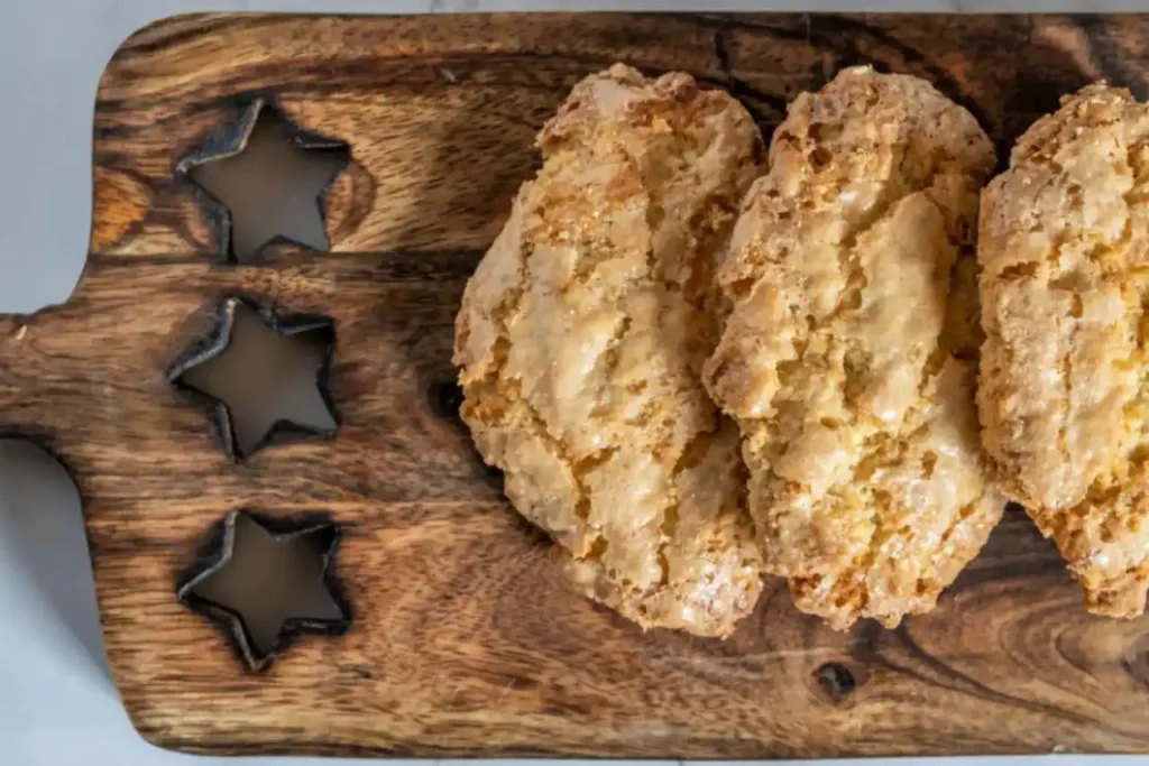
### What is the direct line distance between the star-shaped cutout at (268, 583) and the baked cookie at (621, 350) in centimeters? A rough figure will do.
10

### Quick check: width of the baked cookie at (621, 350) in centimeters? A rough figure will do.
5

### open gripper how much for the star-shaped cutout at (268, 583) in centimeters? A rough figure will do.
3

